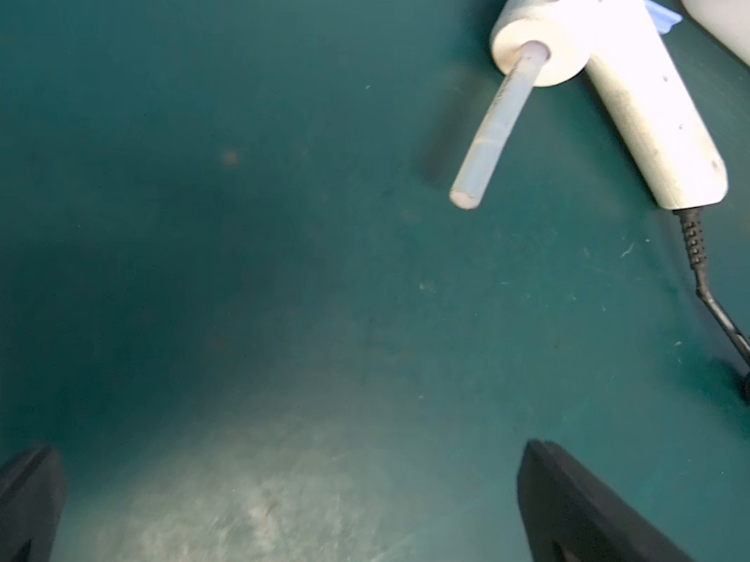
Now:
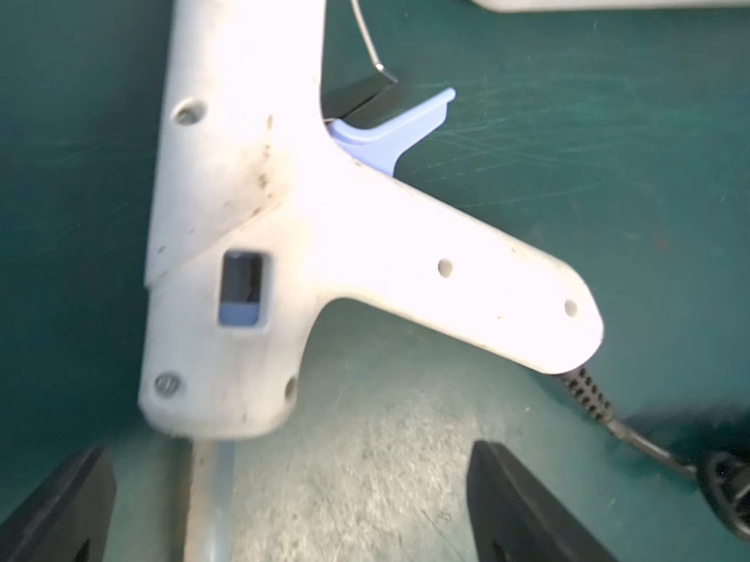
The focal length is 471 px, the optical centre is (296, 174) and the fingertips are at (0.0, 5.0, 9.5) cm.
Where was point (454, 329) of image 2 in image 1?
[647, 124]
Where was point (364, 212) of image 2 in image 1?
[639, 22]
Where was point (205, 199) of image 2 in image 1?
out of view
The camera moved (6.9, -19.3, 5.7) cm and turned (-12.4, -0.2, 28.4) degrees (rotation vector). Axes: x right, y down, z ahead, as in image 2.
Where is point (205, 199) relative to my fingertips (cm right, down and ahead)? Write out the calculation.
Match in image 1: out of view, so can't triangulate
Depth by eye: about 10.0 cm
Right of the camera = (x - centre x) * depth / focal length = (205 - 296) * 10.0 / 471 = -1.9 cm
Down from the camera = (y - centre y) * depth / focal length = (199 - 174) * 10.0 / 471 = 0.5 cm
From the fingertips = (right, down, depth) - fingertips = (-1.9, 0.5, 10.0) - (0.0, 5.0, 9.5) = (-1.9, -4.5, 0.5) cm
Is that point where the fingertips would close? no
